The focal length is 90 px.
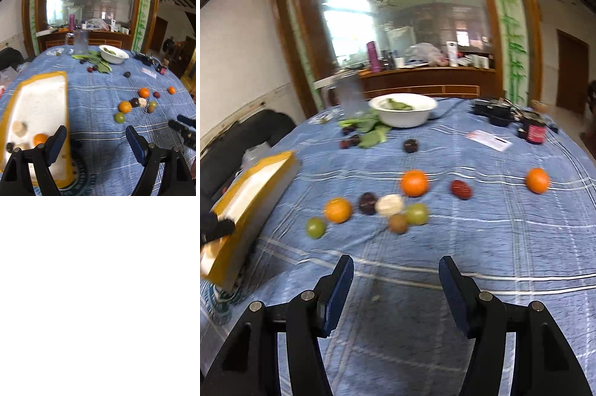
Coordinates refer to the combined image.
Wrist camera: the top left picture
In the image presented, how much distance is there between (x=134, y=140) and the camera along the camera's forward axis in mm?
83

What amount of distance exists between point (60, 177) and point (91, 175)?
0.061 m

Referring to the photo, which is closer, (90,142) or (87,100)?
(90,142)

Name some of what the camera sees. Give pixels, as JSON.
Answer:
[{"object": "dark fruit", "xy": [10, 147]}, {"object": "yellow-rimmed white foam tray", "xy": [65, 96]}, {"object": "clear jug", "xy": [80, 43]}]

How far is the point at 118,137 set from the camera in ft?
0.613

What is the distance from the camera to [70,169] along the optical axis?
10.7cm

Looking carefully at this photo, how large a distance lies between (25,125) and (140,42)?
4.878 feet

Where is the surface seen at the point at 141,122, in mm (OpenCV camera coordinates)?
(113, 63, 217)

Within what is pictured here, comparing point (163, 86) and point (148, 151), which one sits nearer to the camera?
point (148, 151)

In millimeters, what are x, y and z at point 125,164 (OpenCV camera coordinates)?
(55, 131, 145)

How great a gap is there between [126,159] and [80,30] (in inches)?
20.14

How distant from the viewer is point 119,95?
0.277 m

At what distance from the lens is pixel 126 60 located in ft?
1.541

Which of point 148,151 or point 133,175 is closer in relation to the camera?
point 148,151

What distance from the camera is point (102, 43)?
0.976 m

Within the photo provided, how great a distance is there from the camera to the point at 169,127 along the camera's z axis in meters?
0.206

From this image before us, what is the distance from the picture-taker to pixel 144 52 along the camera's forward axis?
3.562ft

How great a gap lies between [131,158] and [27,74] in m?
0.477
